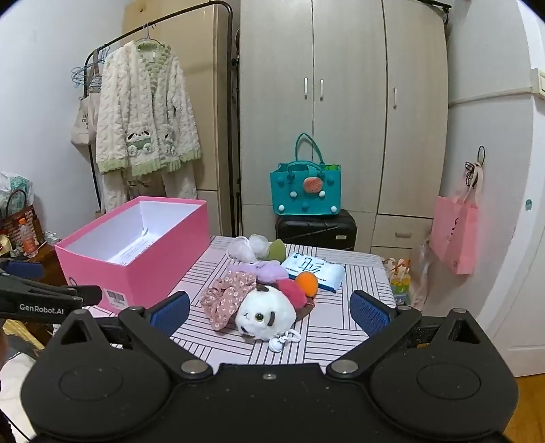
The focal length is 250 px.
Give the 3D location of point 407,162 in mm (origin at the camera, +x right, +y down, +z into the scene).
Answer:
(677, -361, 1071)

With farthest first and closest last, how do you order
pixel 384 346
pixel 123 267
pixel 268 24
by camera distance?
pixel 268 24, pixel 123 267, pixel 384 346

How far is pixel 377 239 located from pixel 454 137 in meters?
0.694

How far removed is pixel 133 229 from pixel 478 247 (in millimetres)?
1157

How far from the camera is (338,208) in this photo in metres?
1.071

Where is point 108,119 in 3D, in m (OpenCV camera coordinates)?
(-0.659, -0.483, 0.810)

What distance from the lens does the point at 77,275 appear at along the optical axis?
0.345 m

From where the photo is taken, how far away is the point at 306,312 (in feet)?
1.210

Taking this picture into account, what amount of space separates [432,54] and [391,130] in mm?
488

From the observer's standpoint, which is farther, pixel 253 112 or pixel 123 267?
pixel 253 112

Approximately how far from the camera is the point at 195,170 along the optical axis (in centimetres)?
140.0

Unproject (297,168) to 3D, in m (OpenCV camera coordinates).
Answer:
(0.122, -0.280, 1.023)

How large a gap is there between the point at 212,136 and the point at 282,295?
1.189 m

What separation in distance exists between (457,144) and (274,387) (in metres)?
1.316

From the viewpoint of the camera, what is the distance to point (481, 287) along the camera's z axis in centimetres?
71.4

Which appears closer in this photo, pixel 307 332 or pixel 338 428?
pixel 338 428

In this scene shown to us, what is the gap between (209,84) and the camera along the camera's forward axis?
1.157m

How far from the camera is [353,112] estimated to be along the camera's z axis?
3.345ft

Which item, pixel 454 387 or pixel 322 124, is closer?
pixel 454 387

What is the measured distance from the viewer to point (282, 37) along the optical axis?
90.6cm

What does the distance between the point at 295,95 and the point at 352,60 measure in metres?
0.324

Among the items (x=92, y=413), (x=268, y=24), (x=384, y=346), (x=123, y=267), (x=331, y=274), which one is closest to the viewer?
(x=92, y=413)

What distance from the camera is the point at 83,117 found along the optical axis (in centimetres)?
107.0
